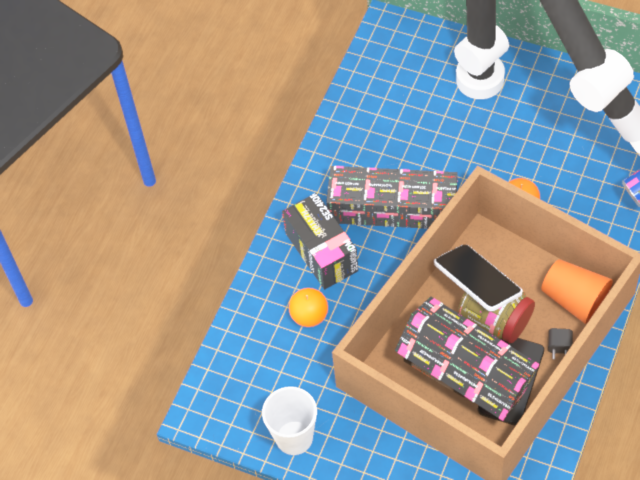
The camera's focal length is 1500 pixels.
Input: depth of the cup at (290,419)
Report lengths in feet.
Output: 7.5 feet
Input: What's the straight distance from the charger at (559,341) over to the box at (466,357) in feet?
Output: 0.7 feet
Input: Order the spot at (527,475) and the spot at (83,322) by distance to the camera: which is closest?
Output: The spot at (527,475)
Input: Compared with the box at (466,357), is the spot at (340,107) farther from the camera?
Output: Yep
